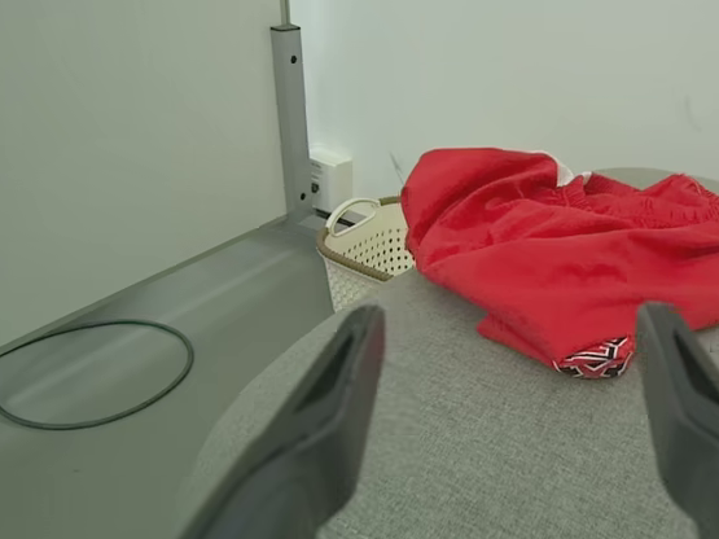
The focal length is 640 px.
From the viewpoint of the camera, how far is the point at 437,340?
0.336 meters

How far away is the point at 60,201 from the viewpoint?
2.538ft

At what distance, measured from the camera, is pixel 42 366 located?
2.946 ft

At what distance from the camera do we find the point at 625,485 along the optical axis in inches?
9.47

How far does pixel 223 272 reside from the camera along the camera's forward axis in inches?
41.44

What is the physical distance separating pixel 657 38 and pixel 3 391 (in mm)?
872

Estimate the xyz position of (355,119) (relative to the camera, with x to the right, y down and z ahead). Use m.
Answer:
(-0.007, -0.231, 0.995)

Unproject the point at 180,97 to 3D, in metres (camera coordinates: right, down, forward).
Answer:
(-0.218, -0.213, 0.840)

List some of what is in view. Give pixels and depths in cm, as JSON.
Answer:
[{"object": "garment", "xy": [579, 248], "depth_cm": 30.8}]

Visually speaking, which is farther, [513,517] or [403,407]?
[403,407]

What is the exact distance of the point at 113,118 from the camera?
786 millimetres

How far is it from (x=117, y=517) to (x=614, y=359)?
0.556 m

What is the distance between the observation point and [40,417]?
0.802 meters

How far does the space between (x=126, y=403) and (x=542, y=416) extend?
2.156 ft

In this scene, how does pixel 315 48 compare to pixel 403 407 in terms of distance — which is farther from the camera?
pixel 315 48

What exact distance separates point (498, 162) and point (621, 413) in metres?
0.209

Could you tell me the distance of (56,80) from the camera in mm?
725

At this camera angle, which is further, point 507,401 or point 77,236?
point 77,236
